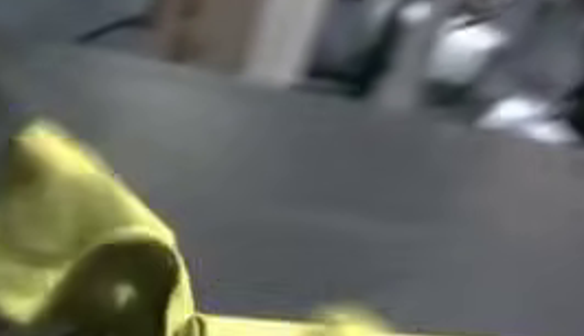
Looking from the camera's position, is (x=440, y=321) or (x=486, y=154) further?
(x=486, y=154)

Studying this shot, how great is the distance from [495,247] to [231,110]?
22.4 centimetres

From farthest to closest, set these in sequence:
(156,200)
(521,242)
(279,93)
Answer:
(279,93) > (521,242) > (156,200)

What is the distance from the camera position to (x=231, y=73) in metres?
1.40

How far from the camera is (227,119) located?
1.893 ft

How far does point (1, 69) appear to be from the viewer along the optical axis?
0.52 meters

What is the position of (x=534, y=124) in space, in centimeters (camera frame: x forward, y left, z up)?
(238.8, -72.0, 13.0)

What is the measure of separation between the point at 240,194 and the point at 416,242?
12.8 centimetres

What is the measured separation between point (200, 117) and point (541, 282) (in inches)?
10.69

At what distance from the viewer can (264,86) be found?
2.134ft

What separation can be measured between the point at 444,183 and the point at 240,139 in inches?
6.81

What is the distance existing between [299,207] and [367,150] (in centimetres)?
12.7

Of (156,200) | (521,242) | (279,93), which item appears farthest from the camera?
(279,93)

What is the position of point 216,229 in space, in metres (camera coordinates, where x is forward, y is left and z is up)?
(0.454, 0.049, -0.039)

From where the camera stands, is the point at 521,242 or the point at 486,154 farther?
the point at 486,154

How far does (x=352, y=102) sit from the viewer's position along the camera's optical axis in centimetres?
68.7

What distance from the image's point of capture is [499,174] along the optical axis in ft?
2.19

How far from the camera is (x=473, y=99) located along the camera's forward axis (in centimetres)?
323.1

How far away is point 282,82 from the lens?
138.7 centimetres

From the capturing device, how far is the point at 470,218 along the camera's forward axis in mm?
586

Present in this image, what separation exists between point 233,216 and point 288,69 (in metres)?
0.93

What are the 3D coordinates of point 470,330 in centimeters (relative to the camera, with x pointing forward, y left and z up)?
(46.5, -10.6, -10.0)
